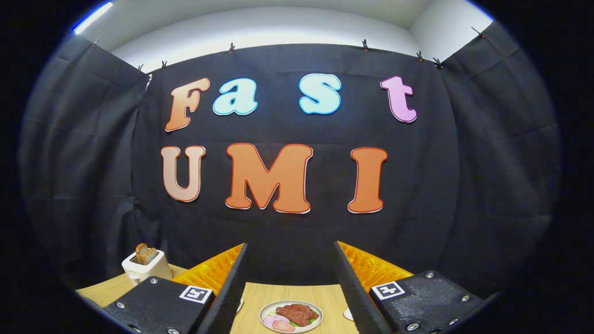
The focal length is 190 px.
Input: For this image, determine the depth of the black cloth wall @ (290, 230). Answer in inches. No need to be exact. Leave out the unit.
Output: 29
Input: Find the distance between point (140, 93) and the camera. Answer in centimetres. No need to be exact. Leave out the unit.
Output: 83
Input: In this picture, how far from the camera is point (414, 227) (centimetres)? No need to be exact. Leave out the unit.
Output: 71
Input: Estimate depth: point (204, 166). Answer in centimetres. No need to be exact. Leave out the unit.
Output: 79
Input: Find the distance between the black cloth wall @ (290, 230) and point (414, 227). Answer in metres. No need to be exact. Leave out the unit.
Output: 0.58
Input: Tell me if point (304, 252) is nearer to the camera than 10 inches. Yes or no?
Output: no
